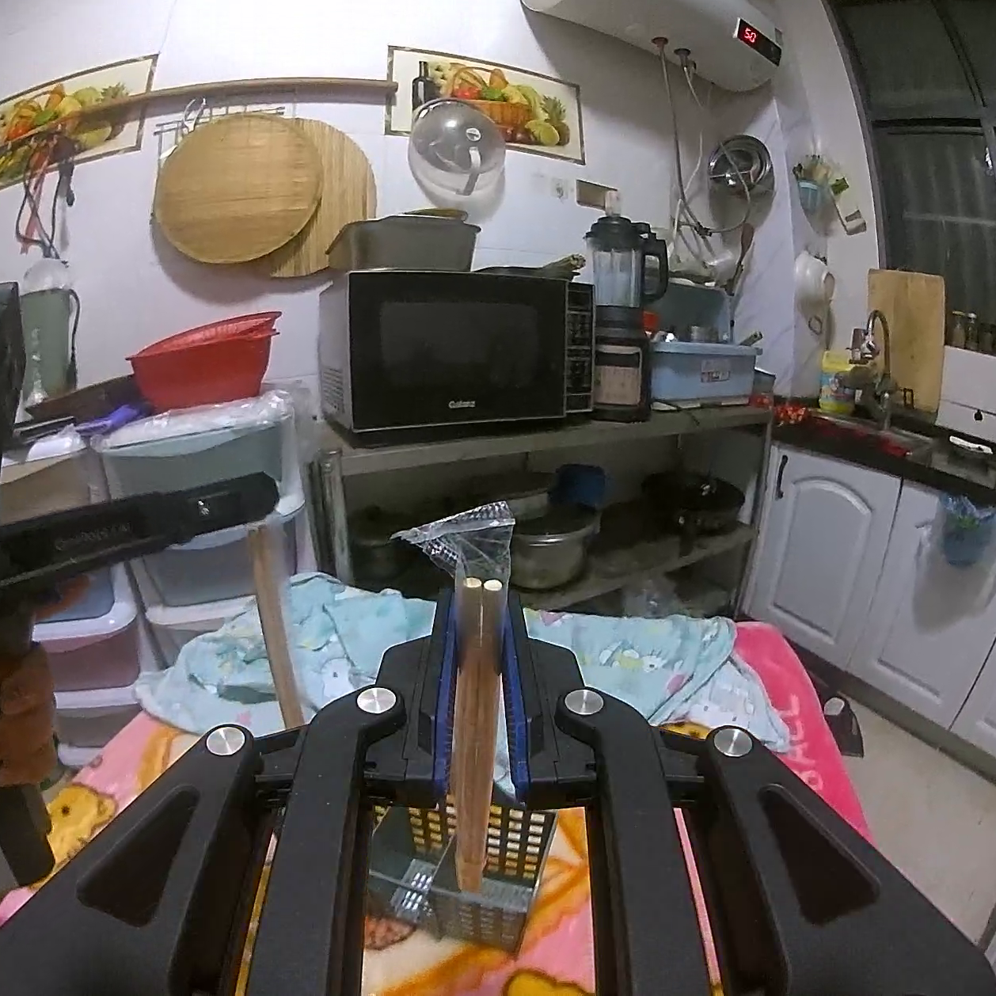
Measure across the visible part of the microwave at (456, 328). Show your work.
Actual span ≈ 26.3 cm
Edges: (456, 272), (456, 429)
Span in the image = 429 − 272 = 157 px
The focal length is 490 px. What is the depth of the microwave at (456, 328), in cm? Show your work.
Depth = focal length × actual span / span in the image = 490 × 26.3 / 157 = 82.1 cm
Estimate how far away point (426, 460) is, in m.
0.790
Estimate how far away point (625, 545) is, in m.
1.217
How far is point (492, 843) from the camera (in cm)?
28.1
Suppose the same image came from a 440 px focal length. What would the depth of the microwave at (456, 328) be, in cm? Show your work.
Depth = focal length × actual span / span in the image = 440 × 26.3 / 157 = 73.7 cm
